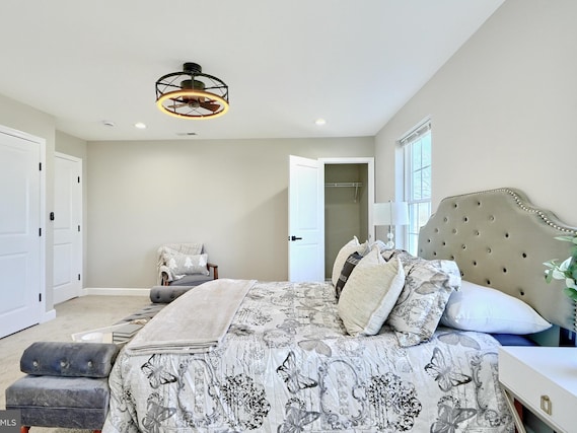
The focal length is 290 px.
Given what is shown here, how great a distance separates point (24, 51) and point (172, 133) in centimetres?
219

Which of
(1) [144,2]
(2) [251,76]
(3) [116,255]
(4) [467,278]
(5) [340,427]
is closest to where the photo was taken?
(5) [340,427]

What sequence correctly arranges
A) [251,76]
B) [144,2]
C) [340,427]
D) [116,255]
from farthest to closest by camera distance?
[116,255], [251,76], [144,2], [340,427]

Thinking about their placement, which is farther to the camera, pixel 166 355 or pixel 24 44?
pixel 24 44

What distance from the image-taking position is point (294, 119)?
3734 millimetres

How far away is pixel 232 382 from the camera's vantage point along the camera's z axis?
4.50 ft

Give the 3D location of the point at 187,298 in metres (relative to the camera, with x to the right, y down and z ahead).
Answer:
(-0.76, 0.61, 2.15)

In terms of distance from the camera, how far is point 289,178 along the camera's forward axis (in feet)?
13.2

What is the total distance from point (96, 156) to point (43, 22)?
3.20m

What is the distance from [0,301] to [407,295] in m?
3.88

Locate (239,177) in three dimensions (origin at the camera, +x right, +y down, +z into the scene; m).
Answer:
(-0.78, -0.61, 4.62)

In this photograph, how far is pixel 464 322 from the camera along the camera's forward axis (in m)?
1.48

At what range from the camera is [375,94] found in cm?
307

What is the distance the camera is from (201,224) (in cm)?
463

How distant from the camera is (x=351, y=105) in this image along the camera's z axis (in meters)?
3.35

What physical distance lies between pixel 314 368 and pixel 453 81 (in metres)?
2.31

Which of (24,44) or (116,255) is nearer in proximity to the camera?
(24,44)

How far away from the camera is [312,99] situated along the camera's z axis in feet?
10.3

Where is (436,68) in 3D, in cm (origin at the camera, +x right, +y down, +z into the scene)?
(124, -125, 253)

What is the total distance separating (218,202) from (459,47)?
3539mm

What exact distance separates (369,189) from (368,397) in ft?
11.5

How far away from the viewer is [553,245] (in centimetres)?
138

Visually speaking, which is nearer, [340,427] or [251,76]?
[340,427]
